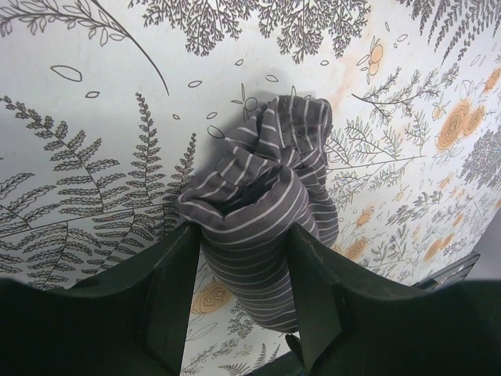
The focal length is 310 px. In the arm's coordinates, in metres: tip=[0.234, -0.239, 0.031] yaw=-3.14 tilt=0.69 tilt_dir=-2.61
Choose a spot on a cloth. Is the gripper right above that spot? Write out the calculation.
Cloth: pixel (267, 187)
Going straight down, the gripper lands at: (241, 227)
Error right in the picture ≈ 0.008 m
Error up in the picture ≈ 0.023 m
Picture right, in the arm's axes = (cos(yaw), sin(yaw)) = (cos(-3.14), sin(-3.14)) = (-1.000, -0.002)
Picture up, in the arm's axes = (-sin(yaw), cos(yaw)) = (0.002, -1.000)
Move = error right · picture right + error up · picture up = 0.008 · (-1.000, -0.002) + 0.023 · (0.002, -1.000) = (-0.008, -0.023) m
New position = tip + move = (0.234, -0.239) + (-0.008, -0.023) = (0.226, -0.262) m
Length of the move = √((-0.008)² + (-0.023)²) = 0.024 m
Lined up (within 0.02 m)? 0.024 ≥ 0.02, so no
